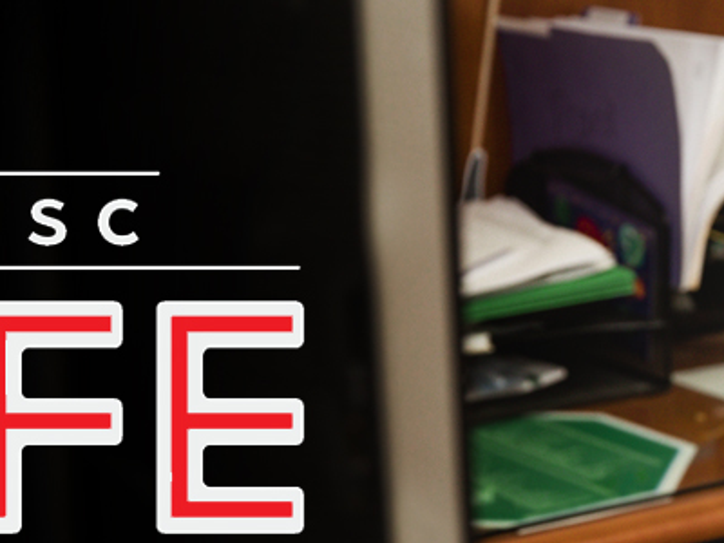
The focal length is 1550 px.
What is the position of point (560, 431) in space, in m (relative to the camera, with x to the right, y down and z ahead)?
(0.21, 0.17, 1.59)

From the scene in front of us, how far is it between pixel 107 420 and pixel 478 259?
4.48 feet

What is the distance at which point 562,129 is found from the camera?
1929 millimetres

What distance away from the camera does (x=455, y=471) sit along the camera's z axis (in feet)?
0.96

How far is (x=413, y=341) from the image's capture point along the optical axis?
0.29m

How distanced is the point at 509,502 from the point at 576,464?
123 millimetres

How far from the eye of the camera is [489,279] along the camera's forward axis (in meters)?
1.63

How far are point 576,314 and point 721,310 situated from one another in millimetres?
283

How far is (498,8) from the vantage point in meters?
2.01

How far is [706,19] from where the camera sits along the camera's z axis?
212 cm

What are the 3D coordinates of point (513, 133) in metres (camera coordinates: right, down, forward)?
(0.20, -0.18, 2.05)

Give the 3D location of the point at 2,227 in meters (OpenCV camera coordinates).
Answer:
(-0.07, -0.01, 0.31)

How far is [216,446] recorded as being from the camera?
11.9 inches

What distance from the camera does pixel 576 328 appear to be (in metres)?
1.70

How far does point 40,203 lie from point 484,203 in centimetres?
162

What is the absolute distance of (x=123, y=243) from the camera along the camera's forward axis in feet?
1.01
